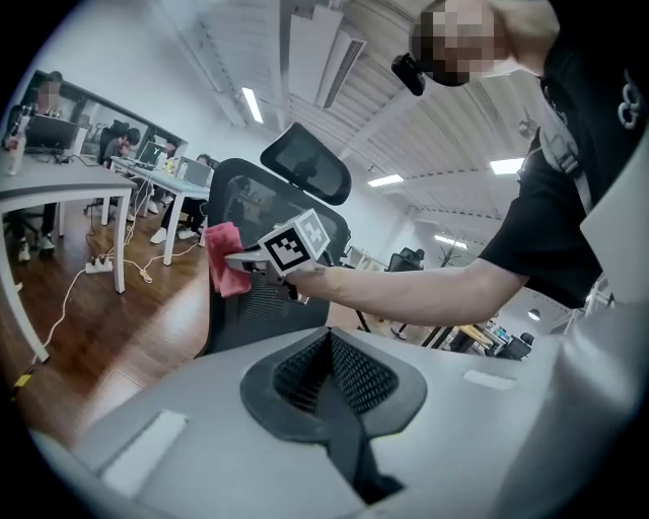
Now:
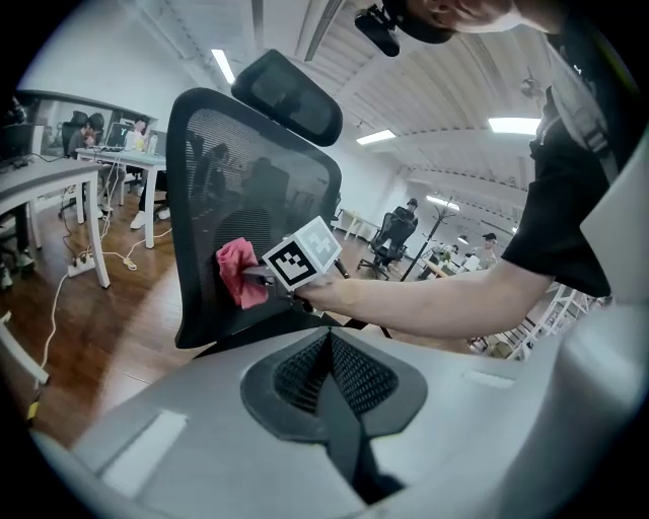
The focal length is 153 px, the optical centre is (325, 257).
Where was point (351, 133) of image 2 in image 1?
[363, 176]
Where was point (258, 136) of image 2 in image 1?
[280, 199]
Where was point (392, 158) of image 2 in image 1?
[402, 199]
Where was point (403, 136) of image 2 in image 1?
[411, 179]
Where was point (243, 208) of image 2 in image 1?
hidden
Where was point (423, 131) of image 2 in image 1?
[430, 174]
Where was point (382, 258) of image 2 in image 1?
hidden
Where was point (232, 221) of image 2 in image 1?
hidden
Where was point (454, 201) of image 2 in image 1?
[462, 239]
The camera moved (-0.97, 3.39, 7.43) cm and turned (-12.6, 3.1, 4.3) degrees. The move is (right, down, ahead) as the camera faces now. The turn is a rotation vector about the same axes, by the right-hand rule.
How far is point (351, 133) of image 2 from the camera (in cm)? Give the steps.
Same point in image 1: (363, 176)
Lens distortion: too large to triangulate
Depth by eye ≈ 316.1 cm
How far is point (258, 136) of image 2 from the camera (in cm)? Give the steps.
Same point in image 1: (280, 199)
Lens distortion: too large to triangulate
Depth by eye ≈ 25.7 cm
